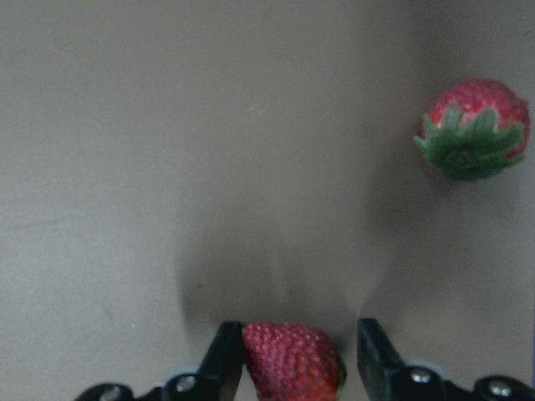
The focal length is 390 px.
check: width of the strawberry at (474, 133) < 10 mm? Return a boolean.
false
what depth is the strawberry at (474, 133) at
115 mm
